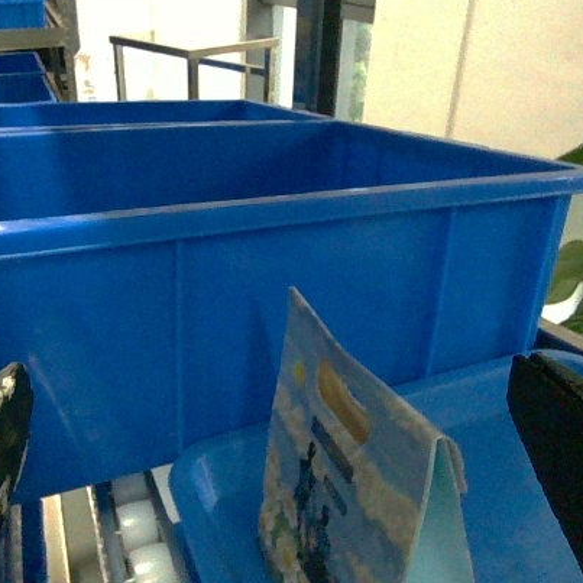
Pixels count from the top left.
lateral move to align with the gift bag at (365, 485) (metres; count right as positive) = 0.043
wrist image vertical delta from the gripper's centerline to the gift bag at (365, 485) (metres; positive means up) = -0.113
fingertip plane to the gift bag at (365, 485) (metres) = 0.063
